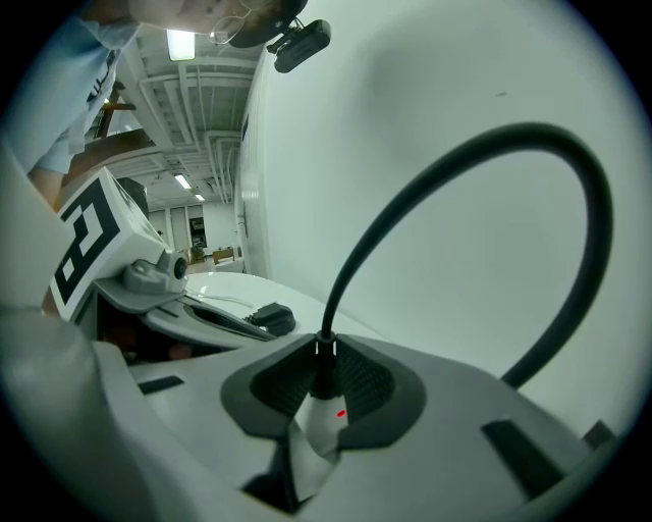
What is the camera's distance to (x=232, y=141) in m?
1.392

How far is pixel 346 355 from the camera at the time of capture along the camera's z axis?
85mm
